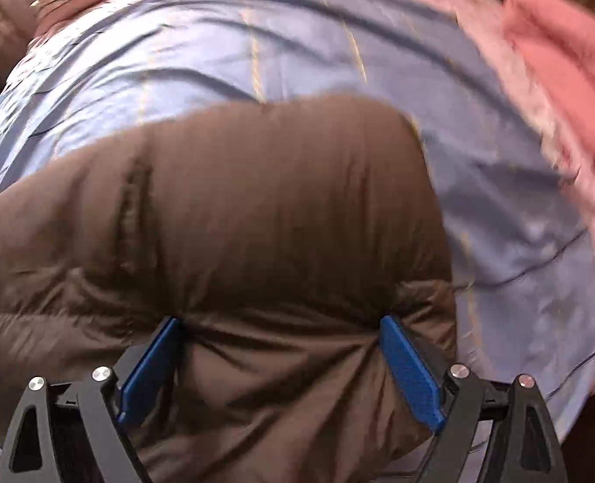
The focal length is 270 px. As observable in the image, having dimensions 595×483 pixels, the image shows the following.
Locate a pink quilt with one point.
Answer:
(569, 83)

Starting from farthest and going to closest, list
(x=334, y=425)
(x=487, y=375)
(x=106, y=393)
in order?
(x=487, y=375) → (x=334, y=425) → (x=106, y=393)

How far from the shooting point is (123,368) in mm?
68

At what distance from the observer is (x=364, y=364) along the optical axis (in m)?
0.104

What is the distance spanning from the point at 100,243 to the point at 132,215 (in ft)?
0.070

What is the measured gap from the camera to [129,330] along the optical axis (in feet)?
0.319

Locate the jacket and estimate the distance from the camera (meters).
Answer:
(222, 222), 0.098 meters

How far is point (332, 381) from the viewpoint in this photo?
10.0 cm

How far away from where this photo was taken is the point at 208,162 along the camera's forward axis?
0.330 ft

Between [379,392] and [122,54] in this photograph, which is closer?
[379,392]

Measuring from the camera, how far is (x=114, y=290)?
9.8cm

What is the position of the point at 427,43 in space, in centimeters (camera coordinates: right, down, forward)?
(22.3, -33.2, 31.6)

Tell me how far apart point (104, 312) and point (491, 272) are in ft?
0.985

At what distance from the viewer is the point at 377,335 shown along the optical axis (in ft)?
0.364

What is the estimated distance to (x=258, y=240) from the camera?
3.90 inches

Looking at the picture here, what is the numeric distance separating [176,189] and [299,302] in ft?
0.224

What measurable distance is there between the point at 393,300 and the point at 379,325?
0.014 meters

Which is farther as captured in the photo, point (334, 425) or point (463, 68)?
point (463, 68)

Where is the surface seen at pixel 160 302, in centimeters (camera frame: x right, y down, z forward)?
(-6.0, 2.7, 10.4)
